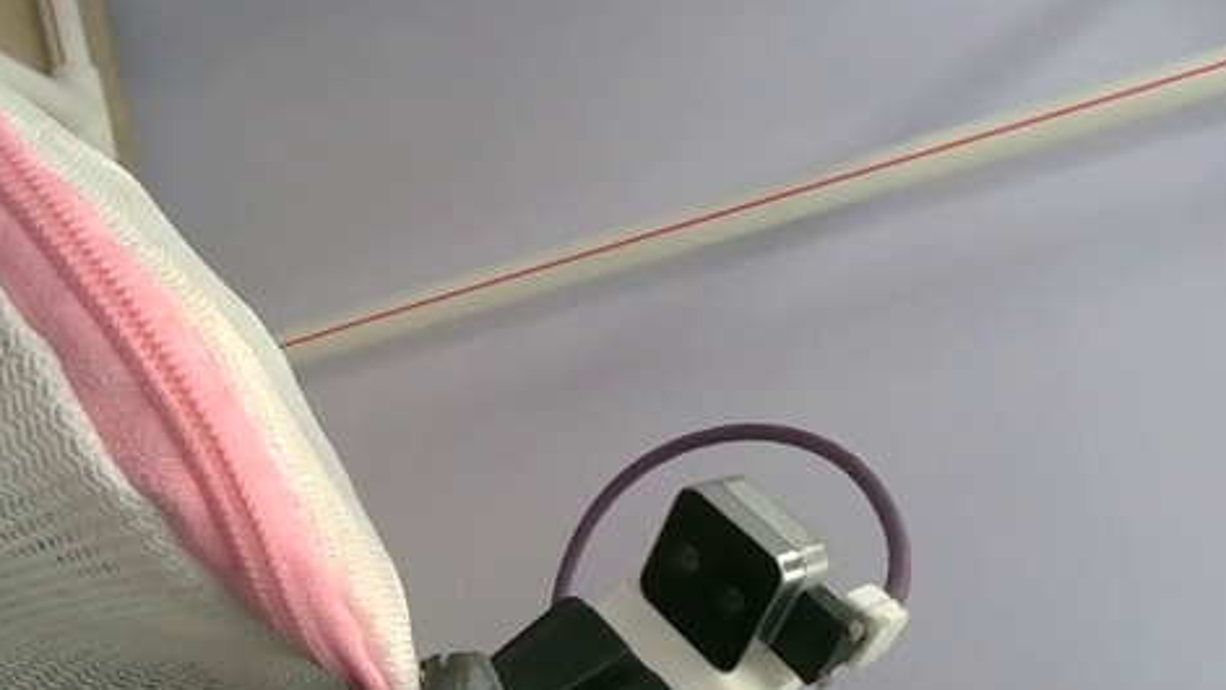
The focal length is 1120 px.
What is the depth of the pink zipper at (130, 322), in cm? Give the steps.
True size: about 1.3 cm
Edges: (65, 369), (167, 296)
Apparent size = sqrt((167 - 65)^2 + (369 - 296)^2) = 125 px
Depth = focal length * true size / apparent size = 1120 * 1.3 / 125 = 11.6 cm
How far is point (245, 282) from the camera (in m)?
0.871
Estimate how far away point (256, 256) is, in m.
0.871
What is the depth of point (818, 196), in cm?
72.1
